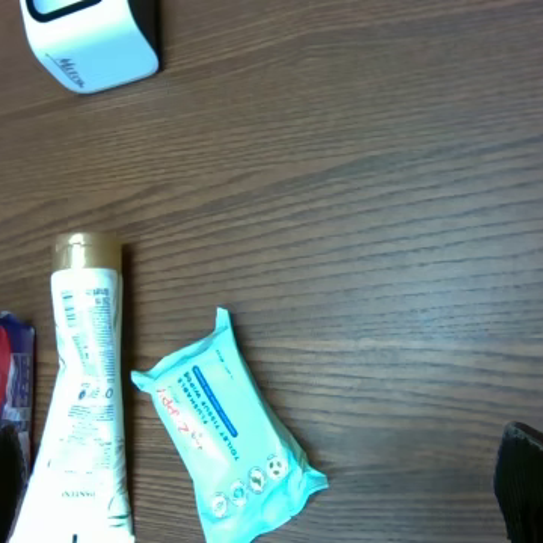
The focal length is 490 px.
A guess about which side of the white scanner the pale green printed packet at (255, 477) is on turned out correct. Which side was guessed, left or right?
right
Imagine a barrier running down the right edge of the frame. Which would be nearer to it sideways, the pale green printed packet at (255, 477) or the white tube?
the pale green printed packet
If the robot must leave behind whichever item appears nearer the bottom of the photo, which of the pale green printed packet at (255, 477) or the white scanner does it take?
the white scanner
